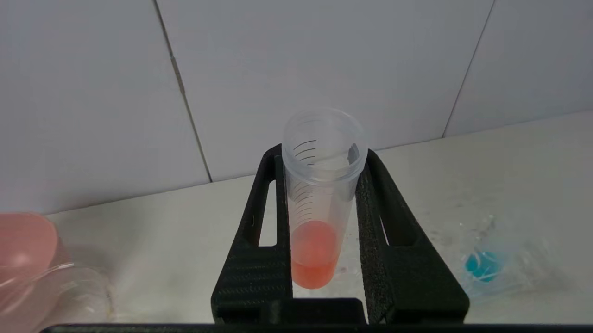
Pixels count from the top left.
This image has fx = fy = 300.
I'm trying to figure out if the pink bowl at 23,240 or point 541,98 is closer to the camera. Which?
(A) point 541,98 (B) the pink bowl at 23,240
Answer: (B)
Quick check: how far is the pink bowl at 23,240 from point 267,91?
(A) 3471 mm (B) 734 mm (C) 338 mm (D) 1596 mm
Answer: (C)
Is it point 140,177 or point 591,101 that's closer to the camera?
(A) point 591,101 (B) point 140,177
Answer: (B)
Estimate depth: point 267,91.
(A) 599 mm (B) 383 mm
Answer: (B)
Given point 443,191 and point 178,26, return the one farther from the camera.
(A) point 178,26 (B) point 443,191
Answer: (B)
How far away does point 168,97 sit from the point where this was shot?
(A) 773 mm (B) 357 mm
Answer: (B)
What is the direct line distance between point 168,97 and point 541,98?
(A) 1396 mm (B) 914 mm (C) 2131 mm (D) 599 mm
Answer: (D)
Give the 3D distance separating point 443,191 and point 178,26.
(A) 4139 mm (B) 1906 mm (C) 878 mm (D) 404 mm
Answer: (D)
